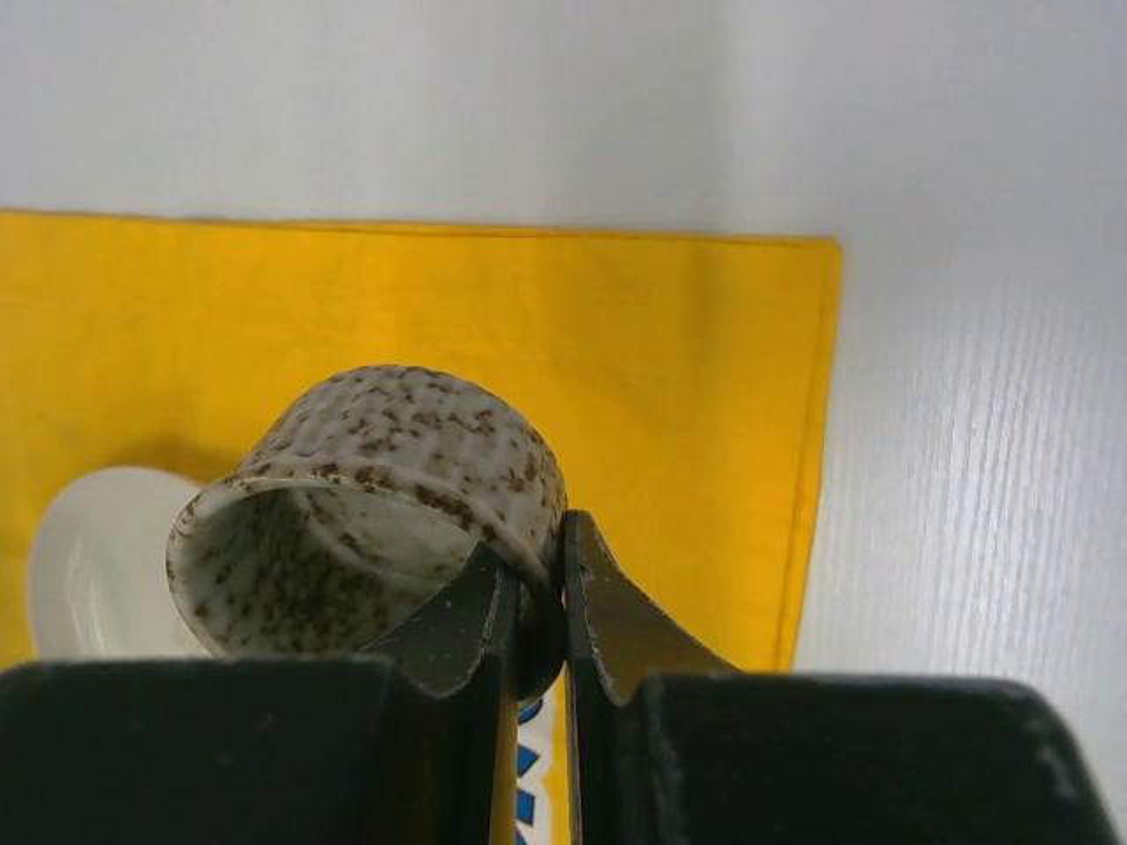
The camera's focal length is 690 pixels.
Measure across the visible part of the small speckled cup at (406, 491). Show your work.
Real span ~ 7.2 cm
Edges: (167, 575), (544, 443)
Apparent span = sqrt((544 - 167)**2 + (575 - 443)**2) = 399 px
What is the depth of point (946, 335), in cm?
20.4
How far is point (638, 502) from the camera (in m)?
0.249
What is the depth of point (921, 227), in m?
0.200
